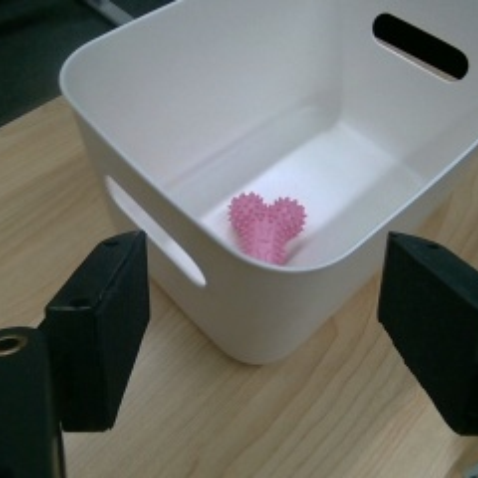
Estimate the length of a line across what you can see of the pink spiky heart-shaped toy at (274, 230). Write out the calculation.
Physical size ≈ 5.2 cm
Opposite edges: (230, 225), (299, 233)
Size in the image = √((299 − 230)² + (233 − 225)²) = 69 px
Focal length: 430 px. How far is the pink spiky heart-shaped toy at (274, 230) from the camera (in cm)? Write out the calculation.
Distance from the camera = focal length × physical size / size in the image = 430 × 5.2 / 69 = 32.4 cm
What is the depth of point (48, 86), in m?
1.432
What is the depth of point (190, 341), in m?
0.297
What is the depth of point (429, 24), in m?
0.312
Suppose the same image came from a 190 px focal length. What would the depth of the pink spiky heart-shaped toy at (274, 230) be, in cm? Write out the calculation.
Distance from the camera = focal length × physical size / size in the image = 190 × 5.2 / 69 = 14.3 cm
